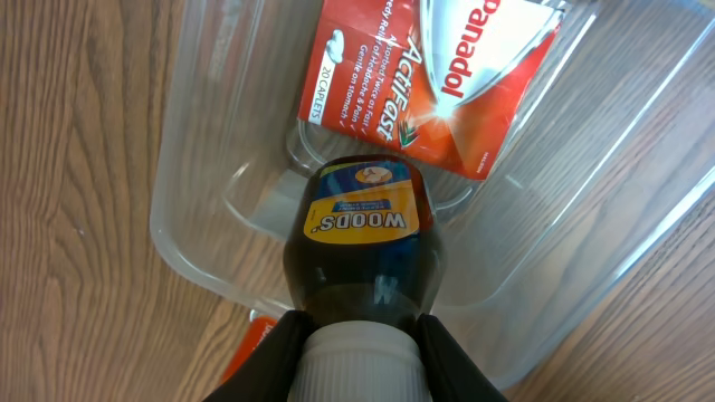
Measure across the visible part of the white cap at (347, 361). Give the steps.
True span ≈ 2.5 cm
Endpoints: (299, 361), (420, 361)
Apparent span = 420 - 299 = 121 px
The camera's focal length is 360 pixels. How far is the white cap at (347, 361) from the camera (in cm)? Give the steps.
Depth = focal length · true span / apparent span = 360 · 2.5 / 121 = 7.4 cm
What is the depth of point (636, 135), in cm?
17.5
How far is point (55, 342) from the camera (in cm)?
30.5
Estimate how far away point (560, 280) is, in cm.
21.5
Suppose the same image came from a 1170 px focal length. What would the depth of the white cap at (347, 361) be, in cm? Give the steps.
Depth = focal length · true span / apparent span = 1170 · 2.5 / 121 = 24.2 cm
